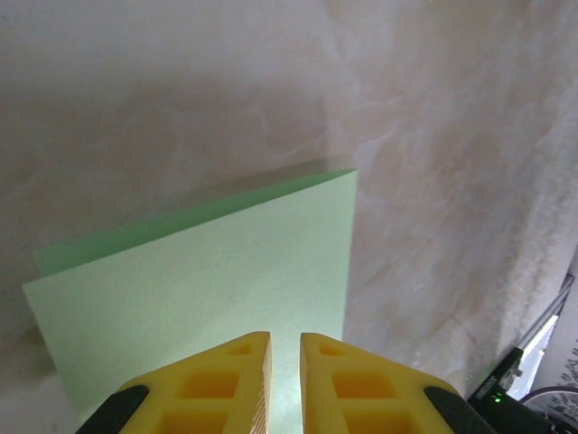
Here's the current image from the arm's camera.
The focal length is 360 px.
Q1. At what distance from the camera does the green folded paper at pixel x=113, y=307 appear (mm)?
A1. Looks like 87 millimetres.

